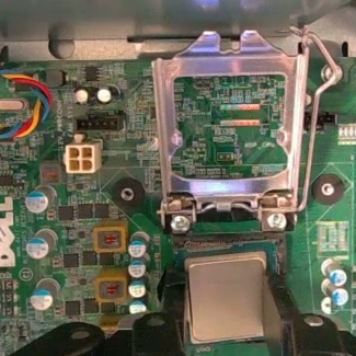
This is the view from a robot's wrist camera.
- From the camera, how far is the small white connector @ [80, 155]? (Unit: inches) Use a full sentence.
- The small white connector @ [80, 155] sits 5.8 in from the camera.
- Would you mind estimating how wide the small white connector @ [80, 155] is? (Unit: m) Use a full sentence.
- From the image, the width of the small white connector @ [80, 155] is estimated at 0.012 m.
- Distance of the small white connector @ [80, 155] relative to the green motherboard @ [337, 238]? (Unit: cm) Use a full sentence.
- The actual distance between the green motherboard @ [337, 238] and the small white connector @ [80, 155] is close to 10.2 cm.
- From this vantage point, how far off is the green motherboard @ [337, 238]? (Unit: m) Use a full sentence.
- Along the camera's viewing axis, the green motherboard @ [337, 238] is 0.167 m out.
